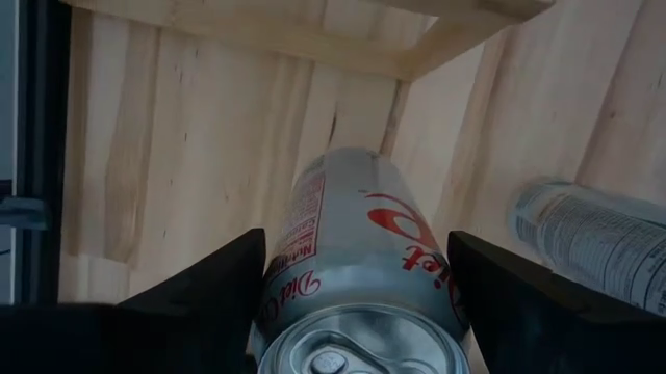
Input: Do you know how far the fingertips are from the Diet Coke can seen at (354, 269) in centimetres? Number only.
Output: 2.2
